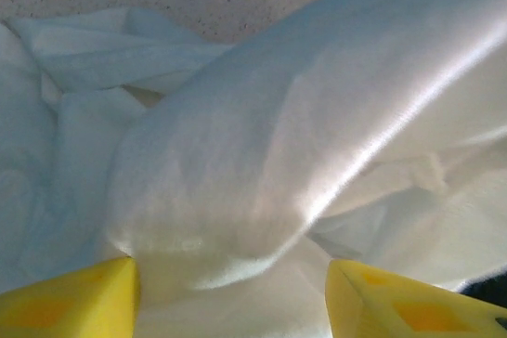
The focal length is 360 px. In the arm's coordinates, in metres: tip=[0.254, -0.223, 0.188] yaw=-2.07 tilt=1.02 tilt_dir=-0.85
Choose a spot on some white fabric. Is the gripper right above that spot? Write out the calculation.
White fabric: at (352, 134)
Going straight down, the gripper lands at: (232, 278)
Gap right in the picture ~ 0.008 m
Gap up in the picture ~ 0.026 m
Picture right, in the arm's axes = (cos(yaw), sin(yaw)) = (cos(-2.07), sin(-2.07)) = (-0.479, -0.878)
Picture up, in the arm's axes = (-sin(yaw), cos(yaw)) = (0.878, -0.479)
Move = gap right * picture right + gap up * picture up = 0.008 * (-0.479, -0.878) + 0.026 * (0.878, -0.479) = (0.019, -0.019) m
Target = tip + move = (0.254, -0.223) + (0.019, -0.019) = (0.273, -0.242) m
Length of the move = sqrt(0.019**2 + (-0.019)**2) = 0.027 m
Lined up (within 0.02 m)? 0.027 >= 0.02, so no
